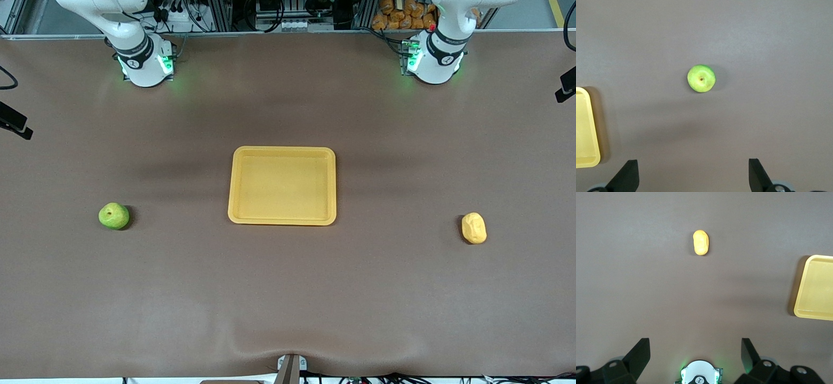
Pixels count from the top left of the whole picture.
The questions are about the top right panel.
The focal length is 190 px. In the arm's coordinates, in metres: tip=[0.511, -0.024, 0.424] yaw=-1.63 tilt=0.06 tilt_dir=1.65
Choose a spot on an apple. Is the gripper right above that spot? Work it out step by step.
Apple: at (701, 78)
Going straight down, the gripper lands at: (709, 96)
Offset right in the image ≈ -0.020 m
Offset up in the image ≈ 0.059 m
Image right, in the arm's axes = (cos(yaw), sin(yaw)) = (cos(-1.63), sin(-1.63)) = (-0.059, -0.998)
Image up, in the arm's axes = (-sin(yaw), cos(yaw)) = (0.998, -0.059)
Move = offset right × image right + offset up × image up = -0.020 × (-0.059, -0.998) + 0.059 × (0.998, -0.059) = (0.060, 0.016) m
Target = tip + move = (0.511, -0.024) + (0.060, 0.016) = (0.571, -0.008) m
Distance to move = √(0.060² + 0.016²) = 0.062 m
Lined up (within 0.02 m)? 0.062 ≥ 0.02, so no
